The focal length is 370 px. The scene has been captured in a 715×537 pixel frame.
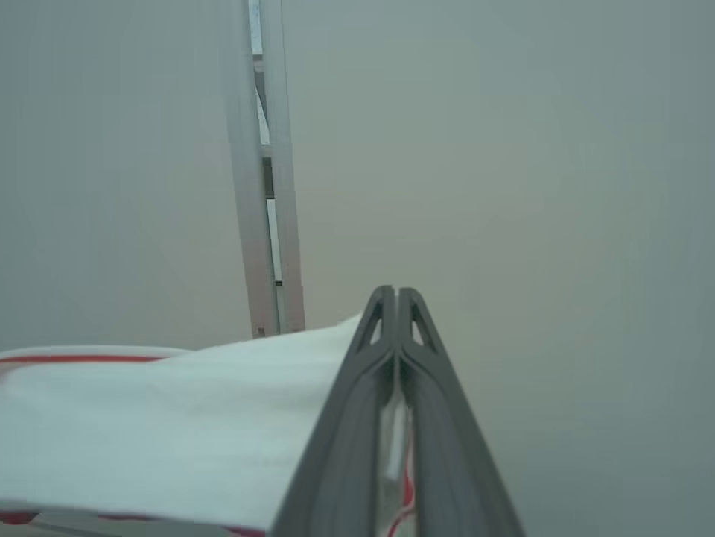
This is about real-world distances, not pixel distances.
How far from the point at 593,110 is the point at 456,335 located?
12.65 inches

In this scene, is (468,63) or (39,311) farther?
(39,311)

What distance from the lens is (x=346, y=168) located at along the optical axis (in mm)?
478

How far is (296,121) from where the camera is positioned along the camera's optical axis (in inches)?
18.96

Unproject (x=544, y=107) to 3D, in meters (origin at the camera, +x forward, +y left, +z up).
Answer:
(0.421, -0.223, 0.193)

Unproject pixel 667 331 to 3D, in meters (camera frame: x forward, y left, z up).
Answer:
(0.432, -0.393, -0.080)

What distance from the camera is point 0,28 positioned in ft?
1.809

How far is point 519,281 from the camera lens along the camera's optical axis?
18.04 inches

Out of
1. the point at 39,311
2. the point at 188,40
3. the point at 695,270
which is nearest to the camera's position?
the point at 695,270

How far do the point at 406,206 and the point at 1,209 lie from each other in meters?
0.638

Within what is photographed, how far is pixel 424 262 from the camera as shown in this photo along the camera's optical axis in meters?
0.478

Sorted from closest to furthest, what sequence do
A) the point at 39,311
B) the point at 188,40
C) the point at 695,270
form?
the point at 695,270 → the point at 188,40 → the point at 39,311

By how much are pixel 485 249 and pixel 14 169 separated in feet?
2.338

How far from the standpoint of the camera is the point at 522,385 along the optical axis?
0.480m

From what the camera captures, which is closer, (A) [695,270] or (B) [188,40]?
(A) [695,270]

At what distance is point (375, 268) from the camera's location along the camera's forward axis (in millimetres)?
493

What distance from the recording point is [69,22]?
0.528 m

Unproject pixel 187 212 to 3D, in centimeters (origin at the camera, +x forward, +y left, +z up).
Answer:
(53.5, 24.0, 7.9)

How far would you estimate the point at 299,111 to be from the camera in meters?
0.479

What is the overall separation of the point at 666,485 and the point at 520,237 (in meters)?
0.401

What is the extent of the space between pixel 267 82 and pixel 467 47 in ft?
0.840

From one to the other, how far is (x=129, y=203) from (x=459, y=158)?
472 mm

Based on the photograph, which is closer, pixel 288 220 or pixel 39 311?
pixel 288 220
